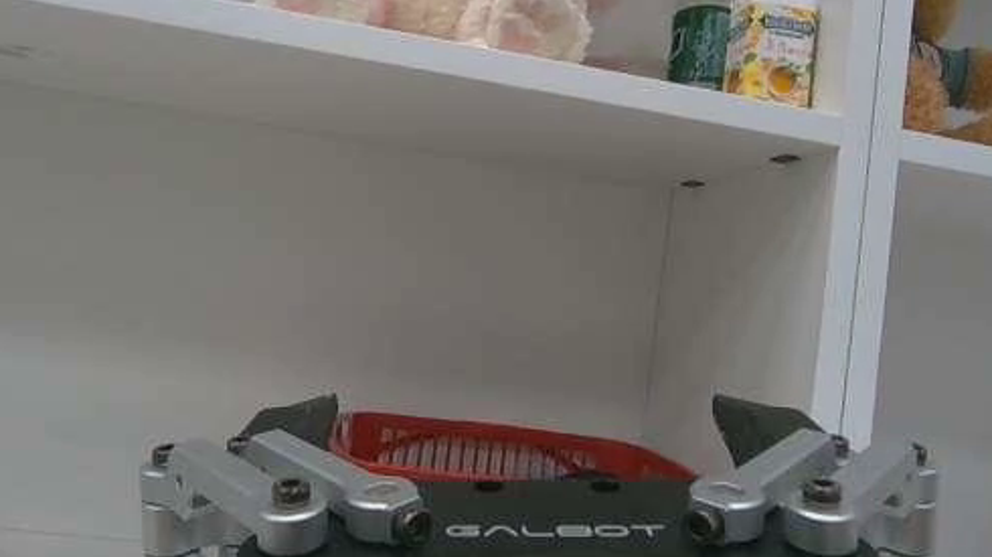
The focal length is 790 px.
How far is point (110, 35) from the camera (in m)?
0.408
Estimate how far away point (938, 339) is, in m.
0.698
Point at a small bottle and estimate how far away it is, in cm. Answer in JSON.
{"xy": [697, 49], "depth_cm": 52.1}
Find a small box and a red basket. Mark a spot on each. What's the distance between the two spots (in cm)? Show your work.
Small box: at (774, 21), depth ≈ 46.3 cm
Red basket: at (409, 446), depth ≈ 60.0 cm
Offset across the image ≈ 36.7 cm
Depth offset = 60.0 - 46.3 = 13.7 cm
Distance = sqrt(offset across the image^2 + depth offset^2) = sqrt(36.7^2 + 13.7^2) = 39.2 cm
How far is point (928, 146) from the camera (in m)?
0.441
